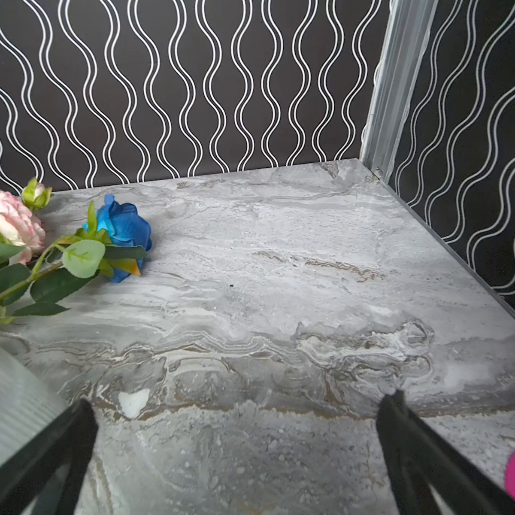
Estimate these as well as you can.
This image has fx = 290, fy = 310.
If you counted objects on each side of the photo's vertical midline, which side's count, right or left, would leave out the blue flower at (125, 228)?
right
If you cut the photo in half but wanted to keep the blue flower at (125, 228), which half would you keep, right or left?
left
